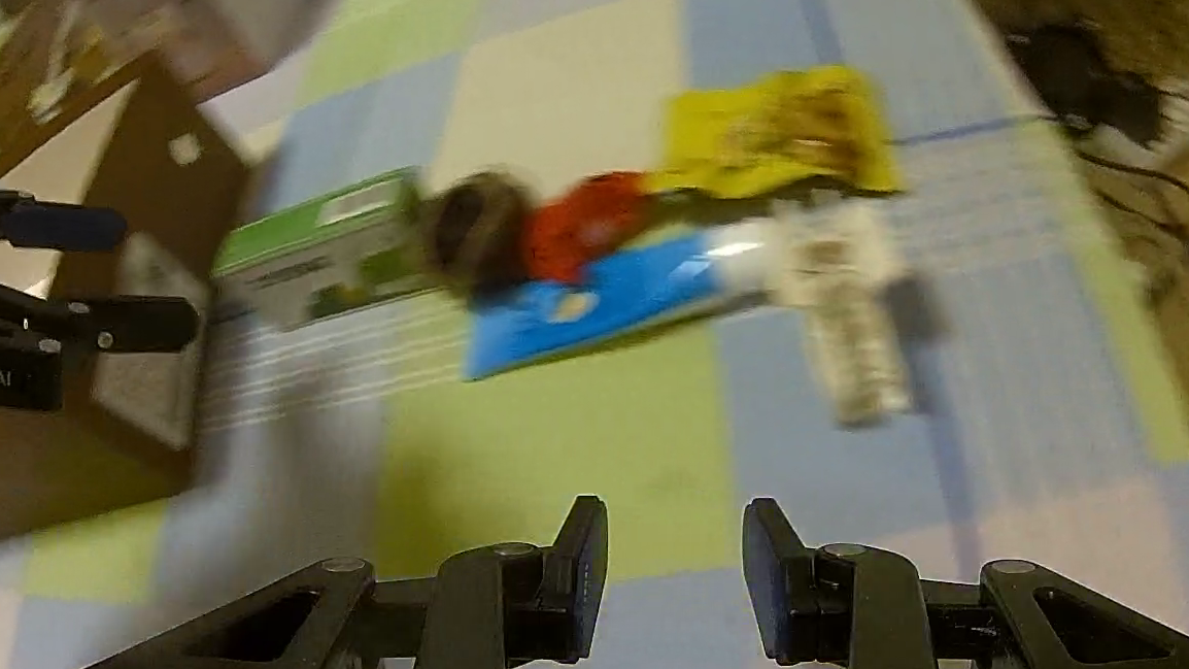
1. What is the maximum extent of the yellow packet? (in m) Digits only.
0.099
